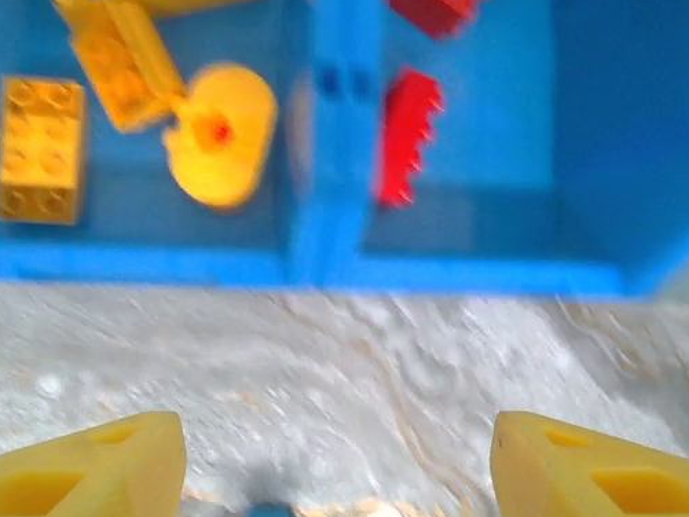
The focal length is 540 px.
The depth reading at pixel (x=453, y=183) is 29.0 cm.
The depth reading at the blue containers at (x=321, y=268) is 20.8 cm.
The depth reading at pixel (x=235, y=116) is 23.6 cm.
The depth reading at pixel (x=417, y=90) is 25.3 cm.
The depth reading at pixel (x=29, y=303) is 25.0 cm.
